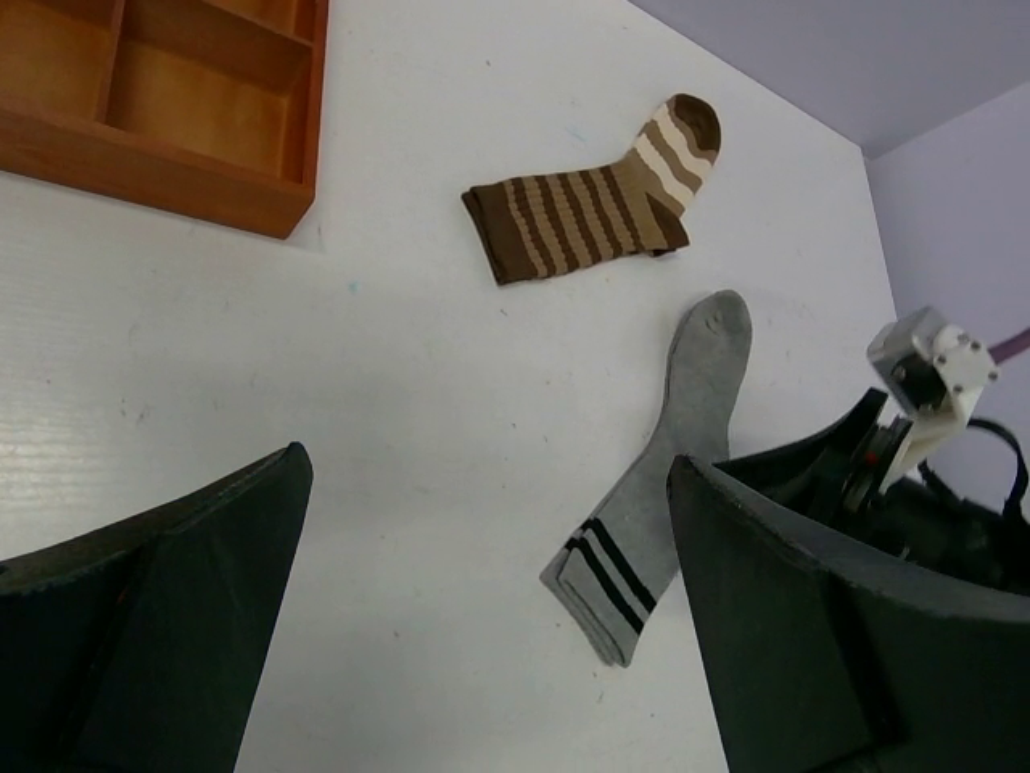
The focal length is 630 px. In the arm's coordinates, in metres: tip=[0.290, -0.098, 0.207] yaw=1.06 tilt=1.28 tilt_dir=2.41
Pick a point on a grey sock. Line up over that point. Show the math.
Grey sock: pixel (676, 437)
Where the gripper would land: (262, 531)
Error right in the image ≈ 0.298 m
Error up in the image ≈ 0.092 m
Image right, in the arm's axes = (cos(yaw), sin(yaw)) = (cos(1.06), sin(1.06)) = (0.489, 0.872)
Image up, in the arm's axes = (-sin(yaw), cos(yaw)) = (-0.872, 0.489)
Move = error right × image right + error up × image up = 0.298 × (0.489, 0.872) + 0.092 × (-0.872, 0.489) = (0.065, 0.305) m
New position = tip + move = (0.290, -0.098) + (0.065, 0.305) = (0.355, 0.207) m
Length of the move = √(0.065² + 0.305²) = 0.312 m
Already lined up (within 0.02 m)? 0.312 ≥ 0.02, so no
